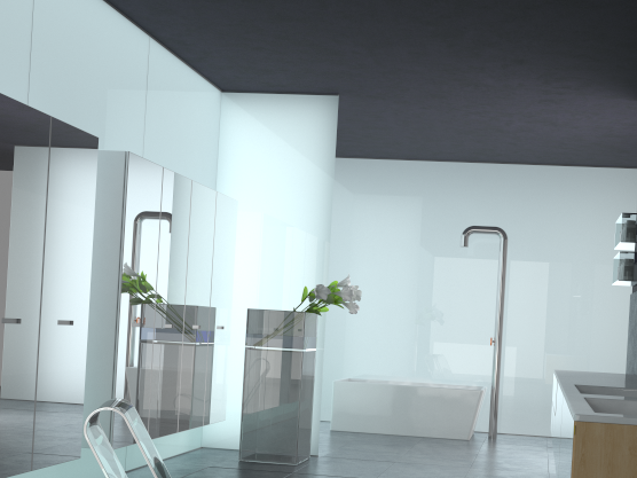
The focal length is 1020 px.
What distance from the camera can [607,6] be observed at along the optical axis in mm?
7359

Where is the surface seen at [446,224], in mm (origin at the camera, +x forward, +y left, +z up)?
(14277, -1798, 210)

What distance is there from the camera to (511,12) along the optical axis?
25.2 ft

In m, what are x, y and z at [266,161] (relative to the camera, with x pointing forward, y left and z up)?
(10.90, 0.54, 0.81)

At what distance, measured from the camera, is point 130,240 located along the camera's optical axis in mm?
7816

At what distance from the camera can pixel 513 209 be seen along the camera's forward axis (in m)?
14.1

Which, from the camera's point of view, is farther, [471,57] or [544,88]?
[544,88]

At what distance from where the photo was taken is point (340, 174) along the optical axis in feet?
48.1

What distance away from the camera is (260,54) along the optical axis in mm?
9484

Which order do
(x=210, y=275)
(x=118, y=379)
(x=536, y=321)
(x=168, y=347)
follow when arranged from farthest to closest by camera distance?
(x=536, y=321) > (x=210, y=275) > (x=168, y=347) > (x=118, y=379)

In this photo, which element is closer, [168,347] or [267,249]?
[168,347]

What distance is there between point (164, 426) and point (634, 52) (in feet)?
16.5

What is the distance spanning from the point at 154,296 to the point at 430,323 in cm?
659

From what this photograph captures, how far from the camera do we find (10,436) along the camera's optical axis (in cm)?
616

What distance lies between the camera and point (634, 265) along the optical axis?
8.44 meters

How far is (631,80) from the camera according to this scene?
30.6ft

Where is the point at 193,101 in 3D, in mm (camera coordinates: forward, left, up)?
(10242, 1210, 1328)

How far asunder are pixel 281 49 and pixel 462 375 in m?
6.38

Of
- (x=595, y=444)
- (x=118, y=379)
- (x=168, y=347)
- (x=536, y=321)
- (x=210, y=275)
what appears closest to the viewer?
(x=595, y=444)

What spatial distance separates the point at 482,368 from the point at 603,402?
9137mm

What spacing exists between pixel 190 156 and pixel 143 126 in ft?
3.91

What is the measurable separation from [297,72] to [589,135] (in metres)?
3.89

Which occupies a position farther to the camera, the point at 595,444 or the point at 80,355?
the point at 80,355
